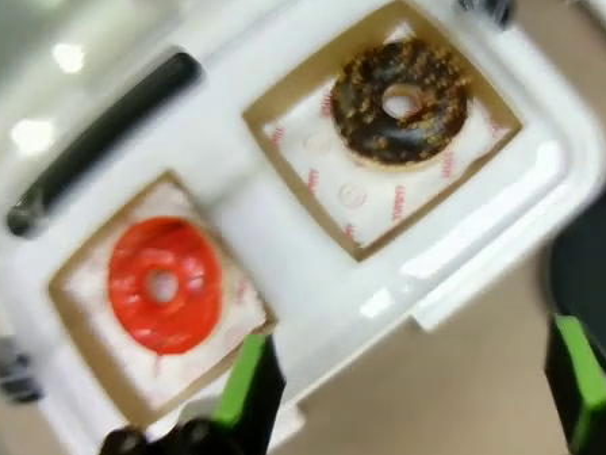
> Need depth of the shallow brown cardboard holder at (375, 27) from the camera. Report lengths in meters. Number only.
0.332
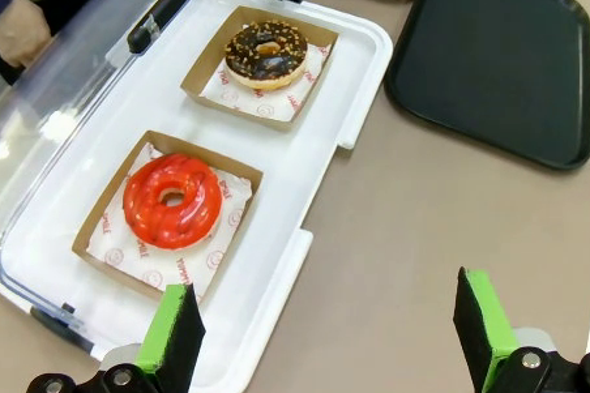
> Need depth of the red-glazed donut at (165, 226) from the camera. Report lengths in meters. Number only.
0.399
